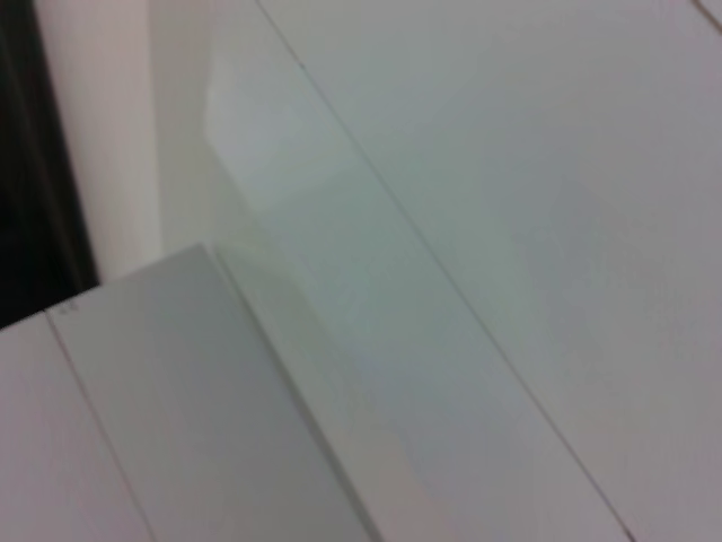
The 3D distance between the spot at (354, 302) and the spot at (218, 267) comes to 60.9 cm.
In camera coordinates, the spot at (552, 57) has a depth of 49.4 cm.
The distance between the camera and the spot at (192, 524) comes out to 126.2 cm.
